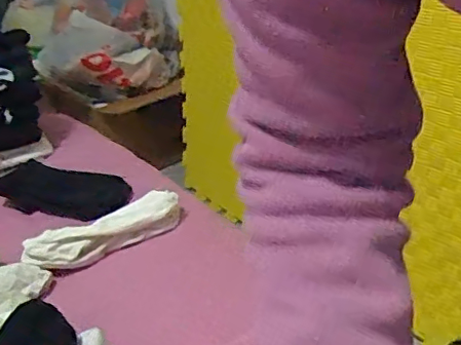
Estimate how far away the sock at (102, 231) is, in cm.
68.3
